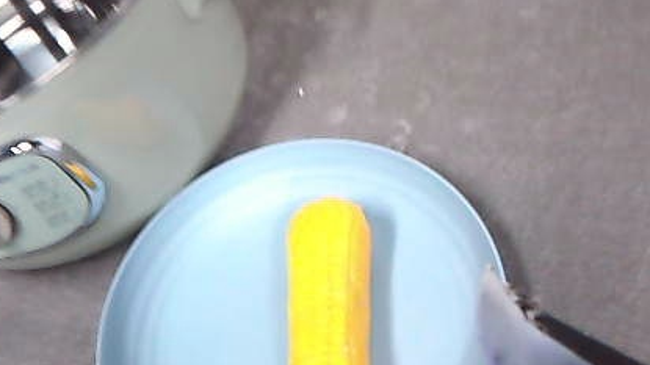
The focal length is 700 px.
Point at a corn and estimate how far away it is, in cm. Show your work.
Pixel: (329, 231)
Opposite edges: (290, 344), (368, 344)
Apparent span = 368 - 290 = 78 px
Actual span ≈ 3.5 cm
Depth = focal length · actual span / apparent span = 700 · 3.5 / 78 = 31.4 cm
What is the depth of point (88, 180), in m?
0.358
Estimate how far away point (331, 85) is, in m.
0.451
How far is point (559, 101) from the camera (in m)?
0.384
